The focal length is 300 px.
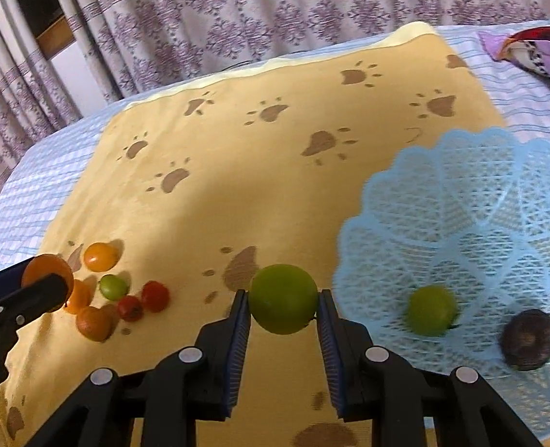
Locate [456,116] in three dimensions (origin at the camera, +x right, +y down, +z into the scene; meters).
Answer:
(0.206, -0.122, 0.277)

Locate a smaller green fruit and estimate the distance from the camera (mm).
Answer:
(432, 311), 158 mm

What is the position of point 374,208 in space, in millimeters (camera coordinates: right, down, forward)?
(70, -11, 202)

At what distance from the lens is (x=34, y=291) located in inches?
4.65

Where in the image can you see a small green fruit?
[113, 286]

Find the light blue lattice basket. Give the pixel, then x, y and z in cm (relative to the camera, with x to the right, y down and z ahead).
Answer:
(502, 208), at (18.3, -1.2, 18.9)

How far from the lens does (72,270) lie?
31.7 cm

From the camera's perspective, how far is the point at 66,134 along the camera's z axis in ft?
2.17

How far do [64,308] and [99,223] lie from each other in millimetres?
130

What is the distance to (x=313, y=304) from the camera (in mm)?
114

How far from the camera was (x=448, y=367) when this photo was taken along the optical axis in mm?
150

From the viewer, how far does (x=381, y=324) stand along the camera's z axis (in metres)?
0.17

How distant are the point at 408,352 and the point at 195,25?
90.8 cm

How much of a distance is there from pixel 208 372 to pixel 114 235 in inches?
12.60

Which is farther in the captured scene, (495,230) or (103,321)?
(103,321)

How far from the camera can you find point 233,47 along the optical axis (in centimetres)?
79.9

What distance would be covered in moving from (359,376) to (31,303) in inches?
6.13

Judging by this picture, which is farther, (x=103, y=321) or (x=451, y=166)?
(x=103, y=321)

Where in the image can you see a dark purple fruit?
[529,339]

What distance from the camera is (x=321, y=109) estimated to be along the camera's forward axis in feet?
1.20

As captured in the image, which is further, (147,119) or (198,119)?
(147,119)
